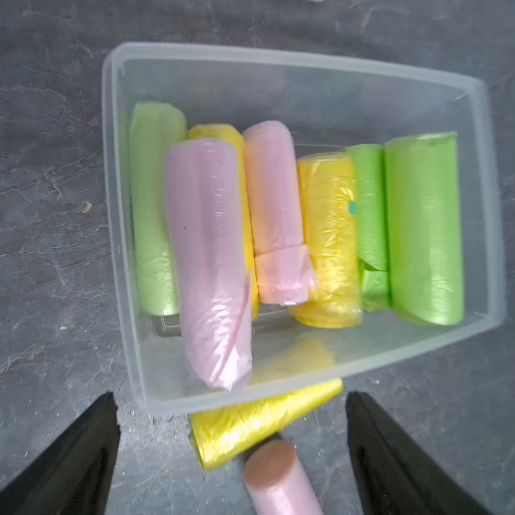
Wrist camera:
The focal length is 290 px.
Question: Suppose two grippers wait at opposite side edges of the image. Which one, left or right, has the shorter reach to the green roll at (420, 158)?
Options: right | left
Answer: right

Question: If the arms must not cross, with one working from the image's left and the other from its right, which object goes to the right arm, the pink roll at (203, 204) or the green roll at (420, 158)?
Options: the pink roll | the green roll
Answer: the green roll

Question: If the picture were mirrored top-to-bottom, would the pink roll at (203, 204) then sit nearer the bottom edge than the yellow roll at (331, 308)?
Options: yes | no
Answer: yes

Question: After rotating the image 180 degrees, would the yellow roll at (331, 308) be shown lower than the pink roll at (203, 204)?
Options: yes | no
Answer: no

